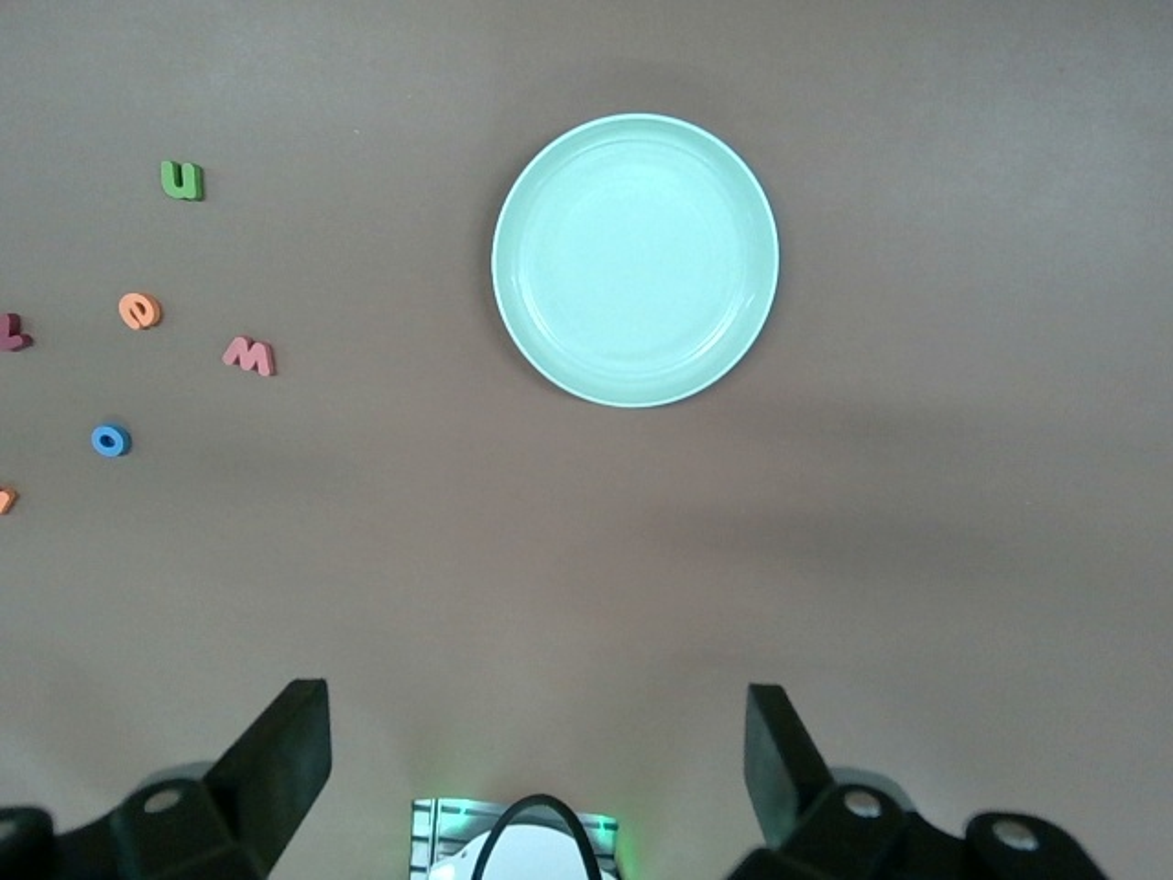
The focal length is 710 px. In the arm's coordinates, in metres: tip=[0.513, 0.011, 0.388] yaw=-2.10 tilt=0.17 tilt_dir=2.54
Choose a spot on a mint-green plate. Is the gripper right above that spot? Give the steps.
Mint-green plate: pixel (636, 237)
Going straight down, the gripper lands at: (576, 378)
Gap right in the picture ~ 0.044 m
Gap up in the picture ~ 0.100 m
Picture right, in the arm's axes = (cos(yaw), sin(yaw)) = (cos(-2.10), sin(-2.10)) = (-0.505, -0.863)
Picture up, in the arm's axes = (-sin(yaw), cos(yaw)) = (0.863, -0.505)
Move = gap right * picture right + gap up * picture up = 0.044 * (-0.505, -0.863) + 0.100 * (0.863, -0.505) = (0.064, -0.088) m
Goal = tip + move = (0.513, 0.011) + (0.064, -0.088) = (0.577, -0.077) m
Distance to move = sqrt(0.064**2 + (-0.088)**2) = 0.109 m
Lined up (within 0.02 m)? 0.109 >= 0.02, so no
